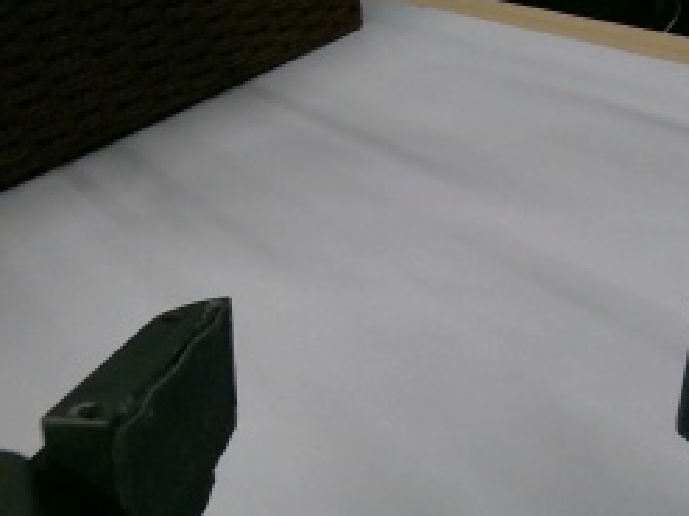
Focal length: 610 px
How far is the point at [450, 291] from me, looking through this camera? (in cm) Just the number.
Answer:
26.1
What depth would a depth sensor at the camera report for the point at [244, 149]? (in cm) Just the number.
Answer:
39.0
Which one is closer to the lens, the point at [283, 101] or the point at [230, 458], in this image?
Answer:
point at [230, 458]
